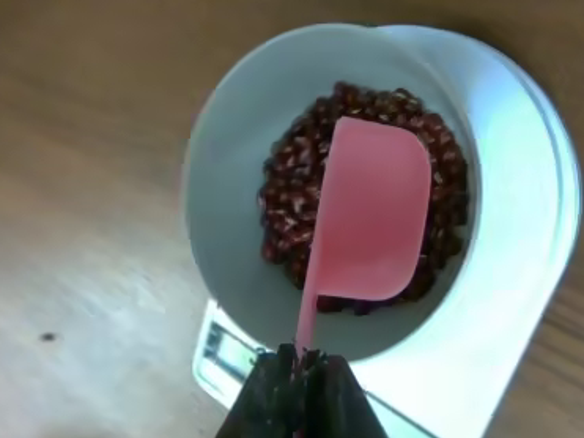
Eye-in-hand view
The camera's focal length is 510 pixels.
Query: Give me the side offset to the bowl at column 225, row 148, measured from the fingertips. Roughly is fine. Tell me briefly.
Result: Should be 4 centimetres to the left.
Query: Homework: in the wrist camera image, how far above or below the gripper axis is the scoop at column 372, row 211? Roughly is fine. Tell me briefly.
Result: Just 2 centimetres up.
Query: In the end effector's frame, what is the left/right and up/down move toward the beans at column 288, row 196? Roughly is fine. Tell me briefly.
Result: You'd move 1 centimetre to the left and 2 centimetres down.
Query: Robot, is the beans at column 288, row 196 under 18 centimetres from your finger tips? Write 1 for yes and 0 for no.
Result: 1
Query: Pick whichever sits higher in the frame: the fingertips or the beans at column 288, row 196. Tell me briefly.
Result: The beans at column 288, row 196 is higher in the frame.
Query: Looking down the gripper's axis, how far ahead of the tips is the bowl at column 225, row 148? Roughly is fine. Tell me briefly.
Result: 14 centimetres along the approach axis.
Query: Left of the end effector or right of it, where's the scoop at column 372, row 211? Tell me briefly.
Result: For the scoop at column 372, row 211, it's right.
